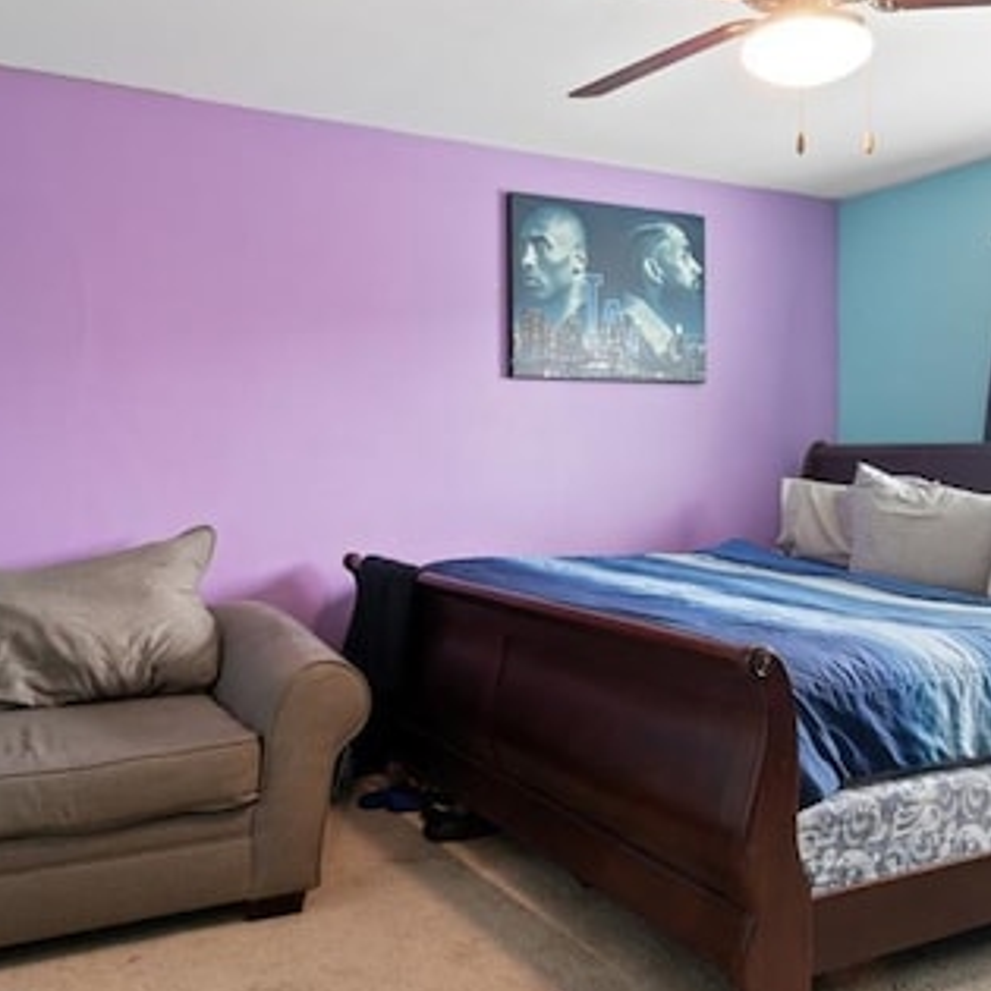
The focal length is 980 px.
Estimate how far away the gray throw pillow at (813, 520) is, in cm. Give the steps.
Opposite edges: (813, 479), (813, 559)
Physical span ≈ 31.7 cm
Span in pixels = 559 - 479 = 80 px
Distance = focal length × physical span / span in pixels = 980 × 31.7 / 80 = 388.3 cm
